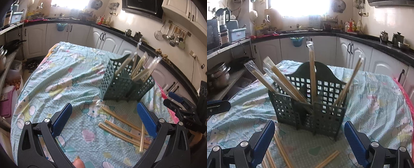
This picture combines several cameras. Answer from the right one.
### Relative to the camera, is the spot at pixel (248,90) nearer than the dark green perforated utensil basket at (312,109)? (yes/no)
No.

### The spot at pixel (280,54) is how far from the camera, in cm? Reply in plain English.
In this image, the depth of the spot at pixel (280,54) is roughly 149.2 cm.

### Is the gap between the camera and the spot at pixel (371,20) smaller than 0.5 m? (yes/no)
No.

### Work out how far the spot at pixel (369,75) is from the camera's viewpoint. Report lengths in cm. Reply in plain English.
From the lens, the spot at pixel (369,75) is about 53.8 cm away.

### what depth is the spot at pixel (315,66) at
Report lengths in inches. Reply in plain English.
Looking through the camera, the spot at pixel (315,66) is about 9.9 in away.

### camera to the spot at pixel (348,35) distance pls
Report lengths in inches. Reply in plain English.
The spot at pixel (348,35) appears at a camera distance of 44.2 in.

